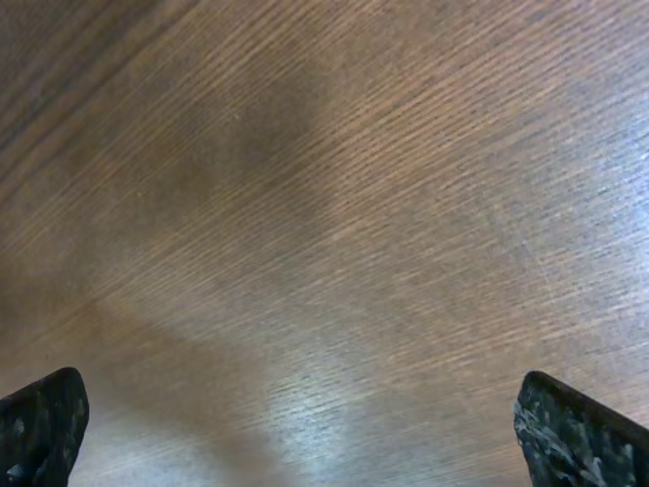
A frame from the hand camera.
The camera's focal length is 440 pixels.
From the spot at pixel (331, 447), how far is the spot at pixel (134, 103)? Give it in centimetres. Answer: About 19.3 centimetres, straight-line.
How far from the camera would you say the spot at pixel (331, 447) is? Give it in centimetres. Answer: 23.1 centimetres or so.
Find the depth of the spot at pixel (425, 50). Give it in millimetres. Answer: It's about 148 millimetres away.
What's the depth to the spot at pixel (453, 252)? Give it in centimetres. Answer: Depth: 17.4 centimetres.
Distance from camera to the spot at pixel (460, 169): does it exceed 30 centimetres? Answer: no
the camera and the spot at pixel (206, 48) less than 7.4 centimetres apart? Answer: no
